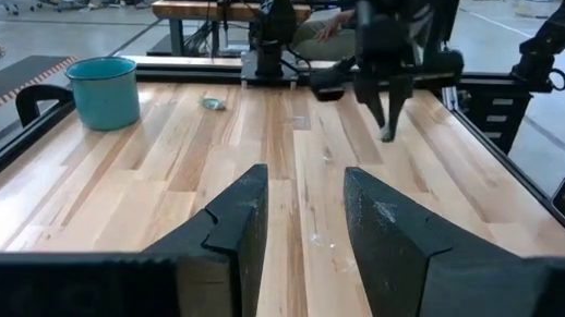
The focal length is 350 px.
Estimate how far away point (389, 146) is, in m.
0.57
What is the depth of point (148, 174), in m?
0.49
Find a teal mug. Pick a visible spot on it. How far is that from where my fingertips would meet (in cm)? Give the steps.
Where the fingertips would meet: pixel (311, 185), depth ≈ 11.0 cm
Teal mug: pixel (105, 117), depth ≈ 57.9 cm
Ahead = object depth - fingertip depth = 57.9 - 11.0 = 46.9 cm
Right of the fingertips ≈ -29.5 cm
Down from the fingertips ≈ -3.1 cm
Straight-line distance = √(ahead² + right² + down²) = √(46.9² + (-29.5)² + (-3.1)²) = 55.5 cm
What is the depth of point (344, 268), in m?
0.36
